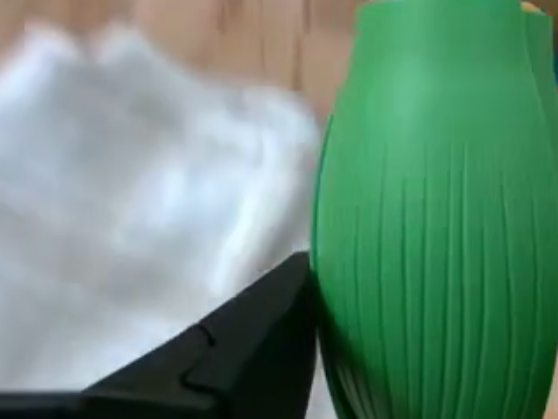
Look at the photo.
- less depth (the spot at (277, 150) vs the spot at (337, 224)): The spot at (337, 224)
- the spot at (528, 351) observed depth: 7.9 cm
- farther from lens, the spot at (60, 9) or the spot at (351, 88): The spot at (60, 9)
- the spot at (189, 338) depth: 7.4 cm
- the spot at (528, 351) to the spot at (189, 338) straight line: 4.7 cm
- the spot at (154, 405) distance to camera: 4.9 cm
